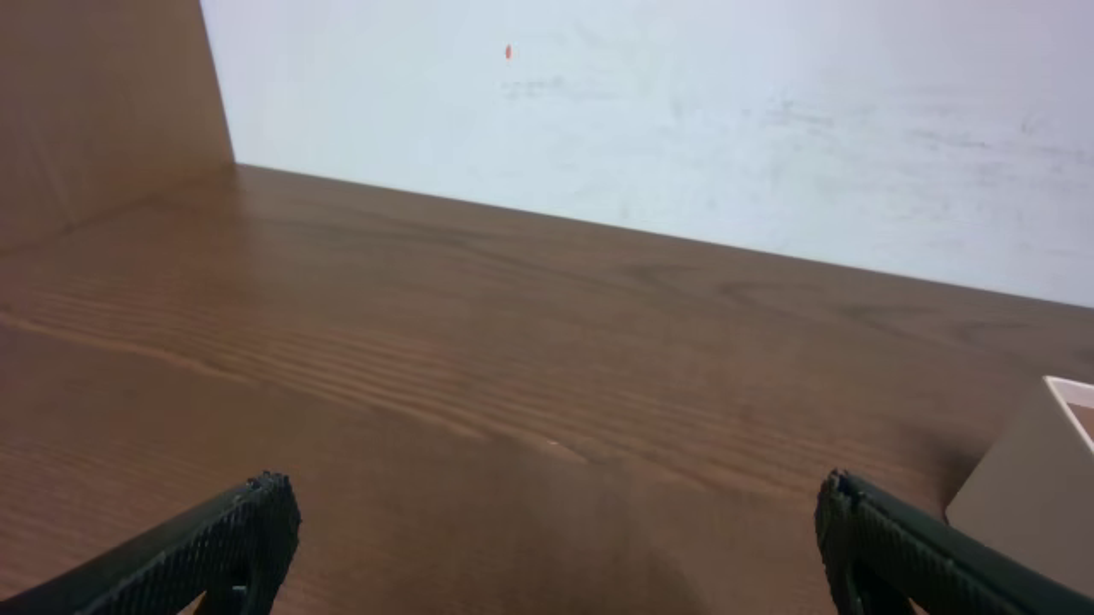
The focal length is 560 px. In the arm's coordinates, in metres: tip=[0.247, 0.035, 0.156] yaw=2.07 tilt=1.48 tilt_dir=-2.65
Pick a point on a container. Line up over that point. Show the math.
Container: pixel (1026, 487)
Going straight down, the gripper lands: below the picture
Error right in the picture: about 0.227 m
Error up in the picture: about 0.109 m
Picture right, in the arm's axes = (cos(yaw), sin(yaw)) = (cos(2.07), sin(2.07)) = (-0.479, 0.878)
Picture up, in the arm's axes = (-sin(yaw), cos(yaw)) = (-0.878, -0.479)
Move = error right * picture right + error up * picture up = 0.227 * (-0.479, 0.878) + 0.109 * (-0.878, -0.479) = (-0.204, 0.147) m
Goal = tip + move = (0.247, 0.035) + (-0.204, 0.147) = (0.043, 0.182) m
Length of the move = sqrt((-0.204)^2 + 0.147^2) = 0.251 m
Already lined up (within 0.02 m)? 0.251 >= 0.02, so no
